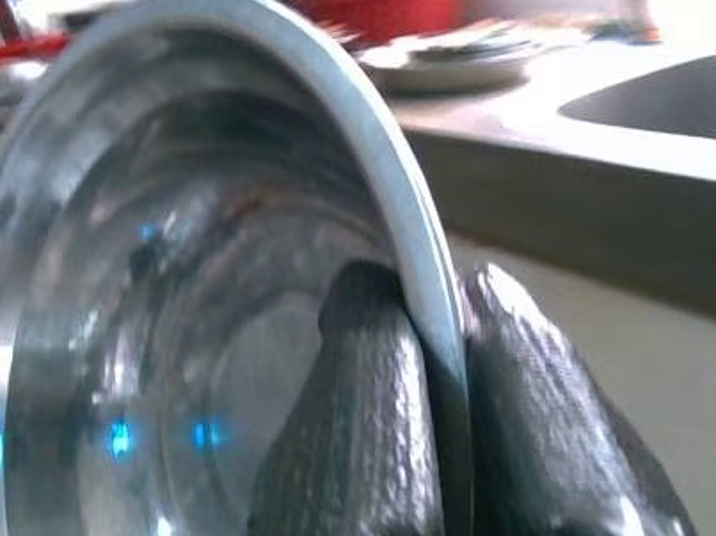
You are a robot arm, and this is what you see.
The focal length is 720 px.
Is point x=628, y=68 more than 140 cm from where the picture was taken? no
Estimate the real-world distance between point x=405, y=77 and point x=708, y=382. Use centimetres. approximately 38 cm
Give me the depth of point x=708, y=382. Use centimetres. approximately 45 cm
Compute the depth of point x=405, y=77 in camera coordinates. Use centimetres. approximately 68 cm
is point x=544, y=84 closer than 40 cm to the camera no
